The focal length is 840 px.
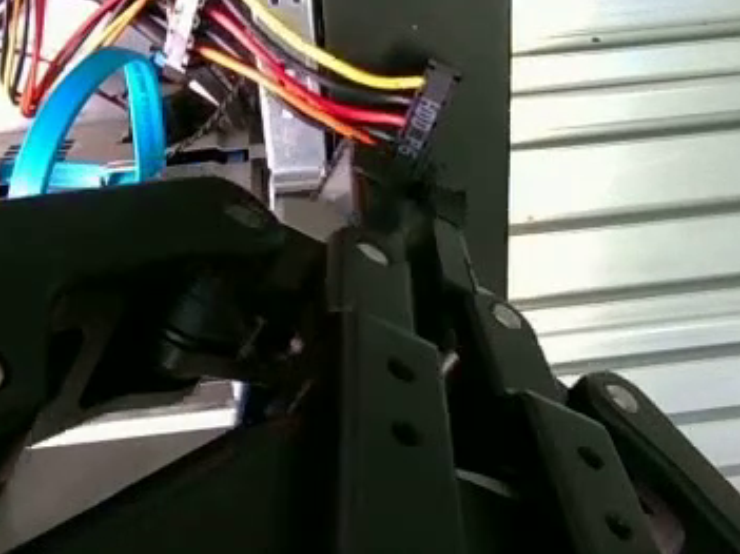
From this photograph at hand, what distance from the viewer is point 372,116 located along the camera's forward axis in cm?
16.2

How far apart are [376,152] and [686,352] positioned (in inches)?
12.29

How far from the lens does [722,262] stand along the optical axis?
403 millimetres

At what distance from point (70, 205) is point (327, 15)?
0.08 meters

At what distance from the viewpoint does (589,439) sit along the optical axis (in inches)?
3.95

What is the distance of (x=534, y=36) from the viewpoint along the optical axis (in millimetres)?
342

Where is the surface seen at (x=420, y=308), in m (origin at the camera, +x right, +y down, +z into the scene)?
(0.008, 0.005, 0.135)

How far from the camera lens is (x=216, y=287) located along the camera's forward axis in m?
0.11

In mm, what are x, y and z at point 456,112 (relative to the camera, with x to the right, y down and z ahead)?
(17, -33, 168)

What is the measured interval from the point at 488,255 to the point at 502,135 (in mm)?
28

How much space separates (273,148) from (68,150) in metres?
0.16

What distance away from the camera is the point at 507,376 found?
11.5cm

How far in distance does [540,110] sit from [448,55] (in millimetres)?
205

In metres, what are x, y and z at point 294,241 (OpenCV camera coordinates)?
(-0.011, -0.005, 0.121)

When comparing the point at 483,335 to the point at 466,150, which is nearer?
the point at 483,335

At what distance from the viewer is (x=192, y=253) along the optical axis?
10.1 centimetres

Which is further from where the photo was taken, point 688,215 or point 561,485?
point 688,215

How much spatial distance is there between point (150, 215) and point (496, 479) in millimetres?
53

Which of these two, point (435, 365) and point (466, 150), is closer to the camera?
point (435, 365)

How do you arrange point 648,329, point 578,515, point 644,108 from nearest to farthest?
1. point 578,515
2. point 644,108
3. point 648,329

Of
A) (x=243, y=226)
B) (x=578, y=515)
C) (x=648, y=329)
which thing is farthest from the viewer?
(x=648, y=329)

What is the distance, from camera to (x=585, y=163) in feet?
1.22

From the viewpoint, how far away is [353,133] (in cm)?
16.5
